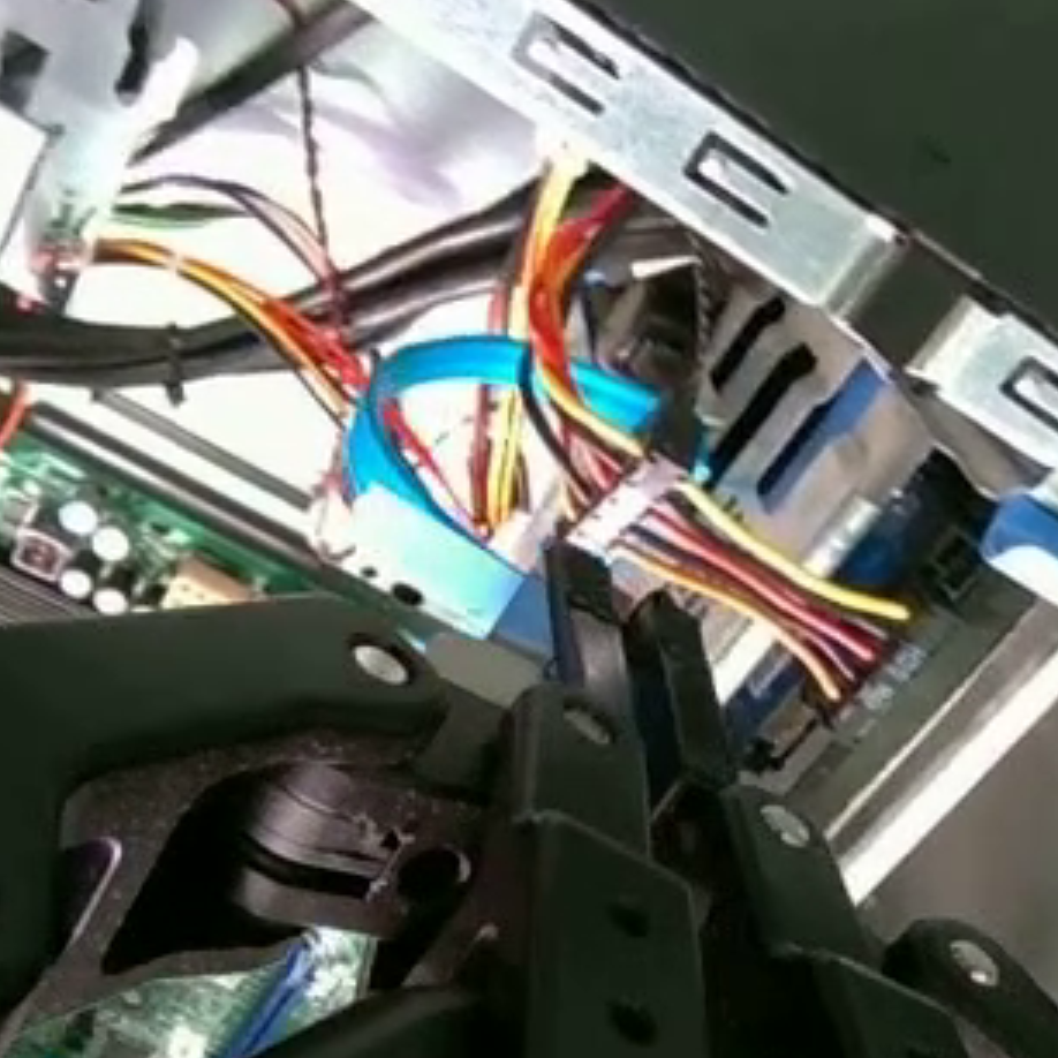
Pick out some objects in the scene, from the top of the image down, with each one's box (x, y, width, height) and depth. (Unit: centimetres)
1. multicolored wire bundle: [484, 163, 425, 542]; 18.1 cm
2. multicolored wire bundle: [97, 235, 269, 187]; 25.4 cm

